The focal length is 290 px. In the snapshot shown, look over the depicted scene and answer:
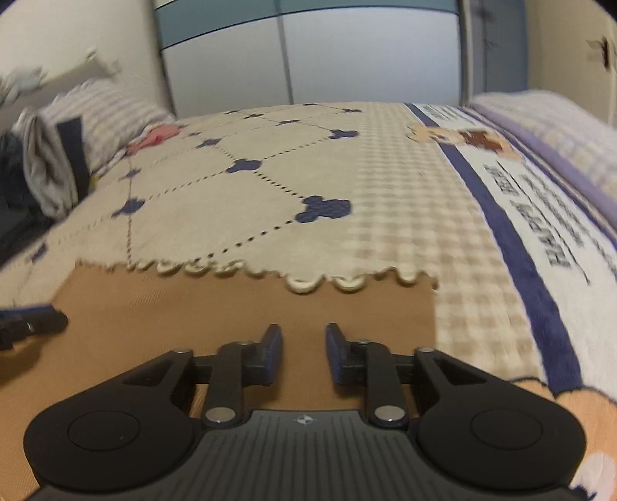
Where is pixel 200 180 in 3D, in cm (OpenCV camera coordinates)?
(-16.3, -12.8, 42.1)

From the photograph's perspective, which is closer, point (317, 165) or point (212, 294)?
point (212, 294)

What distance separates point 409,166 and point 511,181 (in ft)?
0.510

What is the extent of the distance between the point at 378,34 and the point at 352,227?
1.287 metres

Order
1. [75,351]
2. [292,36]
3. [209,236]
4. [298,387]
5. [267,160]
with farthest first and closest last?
[292,36]
[267,160]
[209,236]
[75,351]
[298,387]

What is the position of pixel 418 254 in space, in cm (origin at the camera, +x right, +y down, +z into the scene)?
(9.4, -0.6, 22.4)

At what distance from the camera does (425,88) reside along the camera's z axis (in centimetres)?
110.9

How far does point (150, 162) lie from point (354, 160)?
46.9 cm

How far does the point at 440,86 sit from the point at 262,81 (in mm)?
898

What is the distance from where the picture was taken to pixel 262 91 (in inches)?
51.23

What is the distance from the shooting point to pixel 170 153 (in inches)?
23.57

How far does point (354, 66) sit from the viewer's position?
112.6 centimetres

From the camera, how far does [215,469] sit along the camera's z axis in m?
0.040

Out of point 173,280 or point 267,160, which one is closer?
point 173,280

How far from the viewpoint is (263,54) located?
1.167 metres

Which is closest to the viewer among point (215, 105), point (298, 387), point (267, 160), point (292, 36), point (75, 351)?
point (298, 387)

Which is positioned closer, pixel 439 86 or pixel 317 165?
pixel 317 165

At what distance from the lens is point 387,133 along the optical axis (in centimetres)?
50.8

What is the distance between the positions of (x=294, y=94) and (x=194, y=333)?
4.704 ft

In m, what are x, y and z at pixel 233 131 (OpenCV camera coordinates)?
(-0.180, -0.331, 0.661)

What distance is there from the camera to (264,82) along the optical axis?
126.7cm

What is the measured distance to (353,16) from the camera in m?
0.956

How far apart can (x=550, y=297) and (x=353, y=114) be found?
26.12 inches
